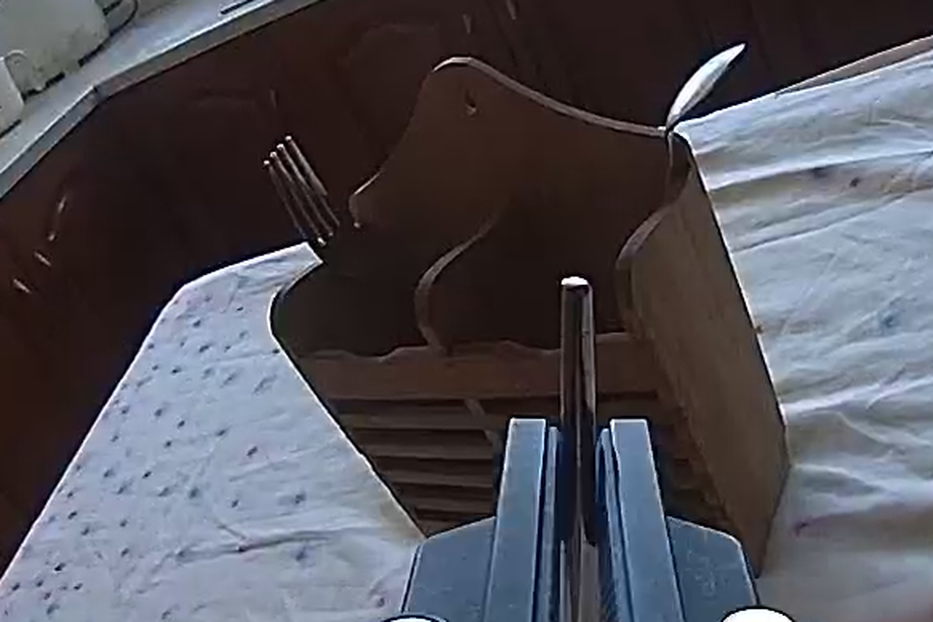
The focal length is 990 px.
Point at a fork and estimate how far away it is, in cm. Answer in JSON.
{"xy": [301, 200], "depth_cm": 36.3}
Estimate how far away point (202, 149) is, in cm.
160.3
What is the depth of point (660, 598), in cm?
8.5
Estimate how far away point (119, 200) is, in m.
1.56
